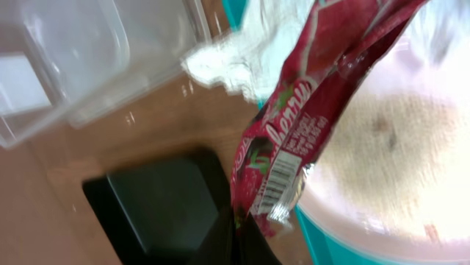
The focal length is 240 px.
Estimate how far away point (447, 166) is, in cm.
16.7
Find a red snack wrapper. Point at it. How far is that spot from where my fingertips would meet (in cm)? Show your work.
Where the fingertips would meet: at (233, 217), depth ≈ 9.5 cm
Red snack wrapper: at (353, 28), depth ≈ 9.7 cm
Forward = object depth - fingertip depth = 9.7 - 9.5 = 0.2 cm
Right of the fingertips ≈ 4.9 cm
Down from the fingertips ≈ -7.6 cm
Distance = √(forward² + right² + down²) = √(0.2² + 4.9² + (-7.6)²) = 9.0 cm
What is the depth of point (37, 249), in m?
0.541
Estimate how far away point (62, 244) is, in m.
0.571
